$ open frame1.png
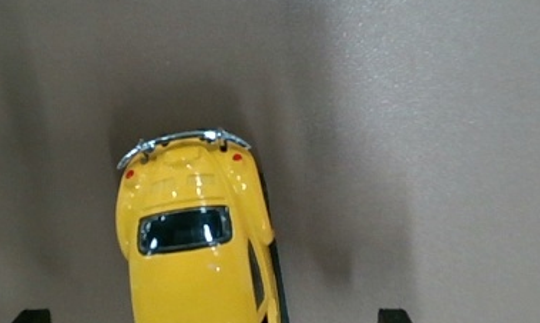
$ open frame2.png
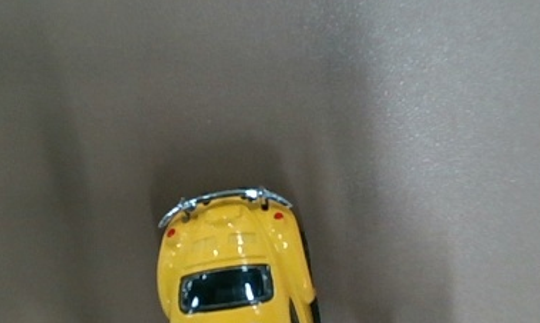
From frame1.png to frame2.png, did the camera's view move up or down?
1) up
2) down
1
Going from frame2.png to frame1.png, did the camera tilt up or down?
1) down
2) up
1
